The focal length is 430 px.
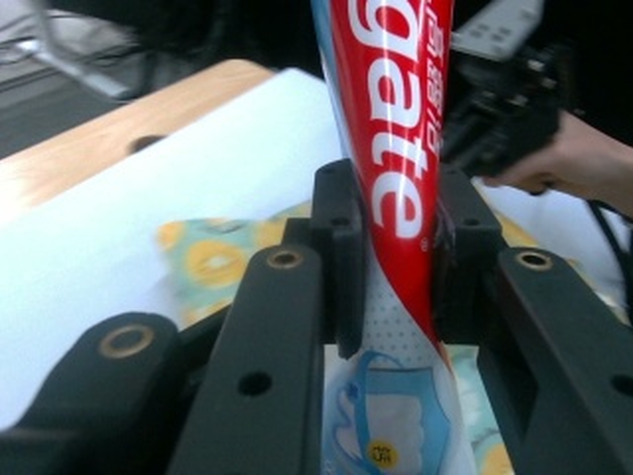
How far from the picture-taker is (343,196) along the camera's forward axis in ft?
0.31

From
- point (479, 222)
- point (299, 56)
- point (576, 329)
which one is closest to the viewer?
point (576, 329)

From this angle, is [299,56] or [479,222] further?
[299,56]

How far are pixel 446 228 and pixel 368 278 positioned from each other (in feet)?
0.06

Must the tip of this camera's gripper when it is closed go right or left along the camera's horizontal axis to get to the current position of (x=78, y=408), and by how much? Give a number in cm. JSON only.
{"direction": "left", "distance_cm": 4.4}

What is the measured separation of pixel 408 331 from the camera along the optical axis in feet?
0.30

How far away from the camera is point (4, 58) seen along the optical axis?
5.956ft

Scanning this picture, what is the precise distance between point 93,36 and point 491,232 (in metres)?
2.34

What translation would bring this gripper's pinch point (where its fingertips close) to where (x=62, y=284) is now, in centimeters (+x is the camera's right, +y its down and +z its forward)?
(-20.3, 3.9, 23.0)

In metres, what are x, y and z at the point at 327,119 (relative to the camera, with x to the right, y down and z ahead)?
(0.016, -0.154, 0.563)

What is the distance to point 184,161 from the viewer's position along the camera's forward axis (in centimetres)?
45.7

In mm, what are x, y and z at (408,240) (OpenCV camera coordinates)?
(20, 1, 90)

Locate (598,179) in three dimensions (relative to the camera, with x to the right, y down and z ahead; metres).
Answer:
(0.223, -0.046, 0.318)

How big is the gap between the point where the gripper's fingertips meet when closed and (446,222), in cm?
2.3

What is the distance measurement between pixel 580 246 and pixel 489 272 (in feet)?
1.46

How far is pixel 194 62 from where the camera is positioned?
176.7 centimetres

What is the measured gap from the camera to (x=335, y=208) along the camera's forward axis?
9.1 centimetres

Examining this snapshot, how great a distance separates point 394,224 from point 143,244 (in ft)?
1.06

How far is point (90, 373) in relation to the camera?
6.0cm

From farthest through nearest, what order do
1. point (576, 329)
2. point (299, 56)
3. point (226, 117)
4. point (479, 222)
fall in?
1. point (299, 56)
2. point (226, 117)
3. point (479, 222)
4. point (576, 329)

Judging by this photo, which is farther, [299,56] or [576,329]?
[299,56]

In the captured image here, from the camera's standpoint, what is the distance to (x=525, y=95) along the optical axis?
28.8cm

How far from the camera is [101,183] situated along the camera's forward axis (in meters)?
0.42

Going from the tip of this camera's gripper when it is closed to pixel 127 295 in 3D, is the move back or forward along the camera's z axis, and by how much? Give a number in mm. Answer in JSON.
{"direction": "forward", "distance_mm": 230}

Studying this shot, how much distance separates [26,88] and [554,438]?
2.15 meters

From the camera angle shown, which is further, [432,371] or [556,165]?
[556,165]
